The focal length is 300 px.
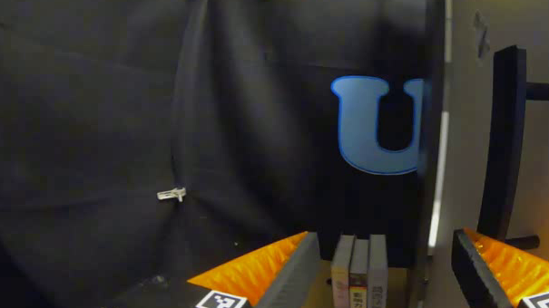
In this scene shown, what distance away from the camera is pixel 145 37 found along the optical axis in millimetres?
691

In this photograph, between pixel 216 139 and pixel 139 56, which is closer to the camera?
pixel 139 56

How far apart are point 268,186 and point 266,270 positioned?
2.584ft

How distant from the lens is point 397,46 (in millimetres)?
714

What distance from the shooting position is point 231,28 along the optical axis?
0.83 m

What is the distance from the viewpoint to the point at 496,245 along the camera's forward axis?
4.02 inches

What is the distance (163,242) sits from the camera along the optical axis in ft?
2.70

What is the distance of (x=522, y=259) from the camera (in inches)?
3.33

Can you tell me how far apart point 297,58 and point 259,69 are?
4.78 inches

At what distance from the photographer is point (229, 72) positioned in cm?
85.6

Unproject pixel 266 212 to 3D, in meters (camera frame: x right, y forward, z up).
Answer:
(-0.036, 0.933, -0.213)

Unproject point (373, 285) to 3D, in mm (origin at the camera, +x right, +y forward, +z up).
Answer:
(157, 487, -296)

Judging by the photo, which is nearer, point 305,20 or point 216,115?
point 305,20

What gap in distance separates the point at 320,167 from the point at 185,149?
0.42 meters

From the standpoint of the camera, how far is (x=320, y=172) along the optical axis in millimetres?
857

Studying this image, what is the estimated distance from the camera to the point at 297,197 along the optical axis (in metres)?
0.90

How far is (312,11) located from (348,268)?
2.546 ft

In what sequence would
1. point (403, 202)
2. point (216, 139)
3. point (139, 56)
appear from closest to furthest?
point (139, 56) → point (403, 202) → point (216, 139)

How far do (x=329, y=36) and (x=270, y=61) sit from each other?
0.19m

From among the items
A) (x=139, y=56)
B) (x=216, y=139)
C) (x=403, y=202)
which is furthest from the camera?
(x=216, y=139)

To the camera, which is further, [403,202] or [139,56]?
[403,202]

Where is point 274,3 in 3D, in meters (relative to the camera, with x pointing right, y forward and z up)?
(-0.034, 0.792, 0.514)

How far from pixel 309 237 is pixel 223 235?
88.6 cm
